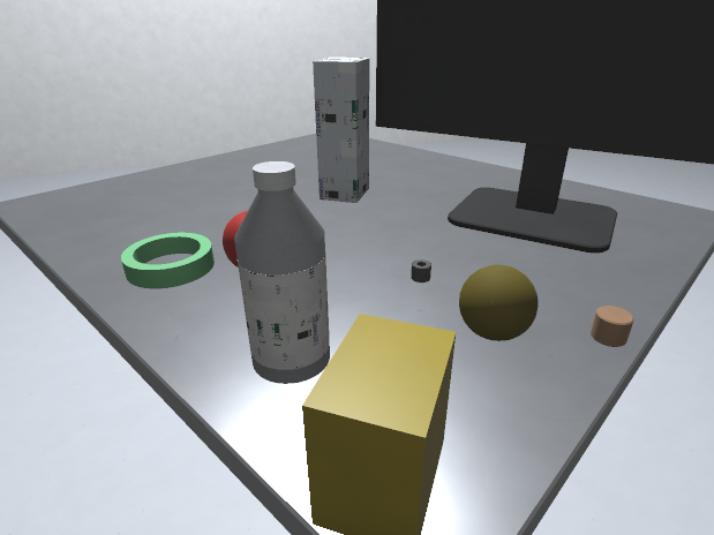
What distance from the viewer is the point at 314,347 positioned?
38.4 cm

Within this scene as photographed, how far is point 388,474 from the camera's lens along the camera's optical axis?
0.779 feet

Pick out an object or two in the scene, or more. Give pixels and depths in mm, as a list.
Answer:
- monitor (557,90): 611 mm
- gear (421,271): 527 mm
- cylinder (611,325): 419 mm
- ball (498,302): 398 mm

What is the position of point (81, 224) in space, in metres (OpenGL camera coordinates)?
(-0.407, 0.064, -0.695)

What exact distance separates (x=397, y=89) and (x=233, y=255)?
14.97 inches

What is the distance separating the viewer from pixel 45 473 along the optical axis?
3.536 feet

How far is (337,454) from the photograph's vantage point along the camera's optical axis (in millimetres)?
244

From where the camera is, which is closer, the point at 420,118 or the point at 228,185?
the point at 420,118

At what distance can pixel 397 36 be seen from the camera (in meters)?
0.686

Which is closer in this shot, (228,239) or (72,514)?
(228,239)

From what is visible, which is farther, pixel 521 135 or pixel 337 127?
pixel 337 127

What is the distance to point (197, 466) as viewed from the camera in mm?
1090

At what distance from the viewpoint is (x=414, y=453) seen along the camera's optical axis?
224mm

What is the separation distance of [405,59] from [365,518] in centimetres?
62.7

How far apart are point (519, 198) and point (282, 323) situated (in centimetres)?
48.1

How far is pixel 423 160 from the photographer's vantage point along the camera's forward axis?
98.5cm

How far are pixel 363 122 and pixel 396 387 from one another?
0.576 m

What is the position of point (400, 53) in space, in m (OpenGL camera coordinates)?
(0.065, 0.316, -0.694)
